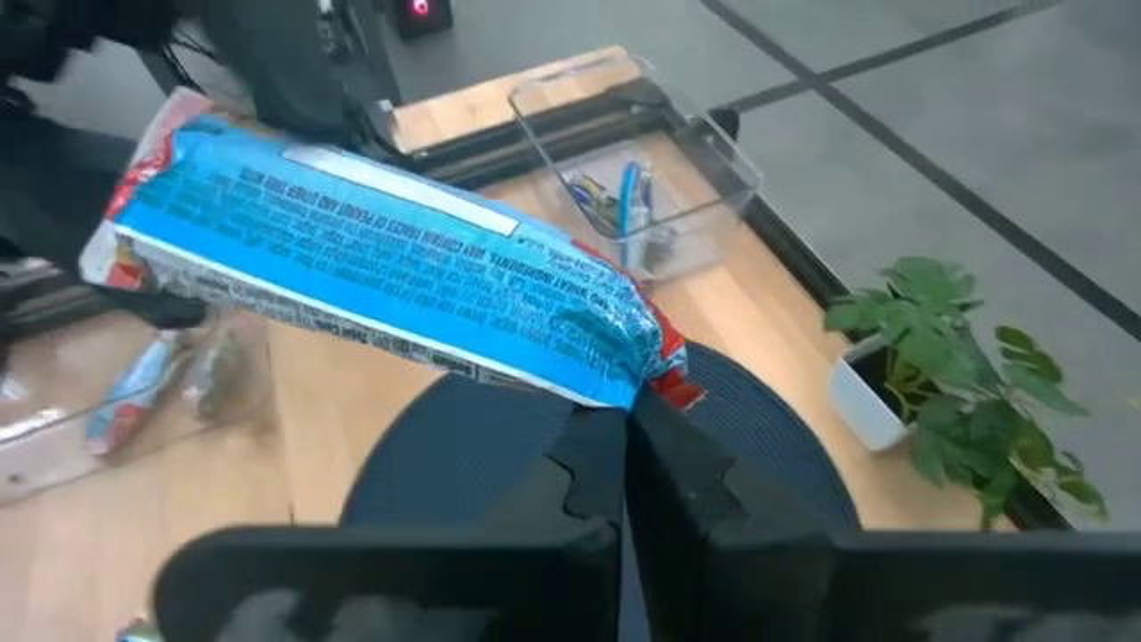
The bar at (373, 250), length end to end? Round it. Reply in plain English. Tip to tip, the bar at (373, 250) measures about 10cm.
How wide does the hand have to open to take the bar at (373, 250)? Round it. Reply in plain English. Edge to edge, the bar at (373, 250) spans 3cm.
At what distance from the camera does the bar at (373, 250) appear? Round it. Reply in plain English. The depth of the bar at (373, 250) is 10cm.
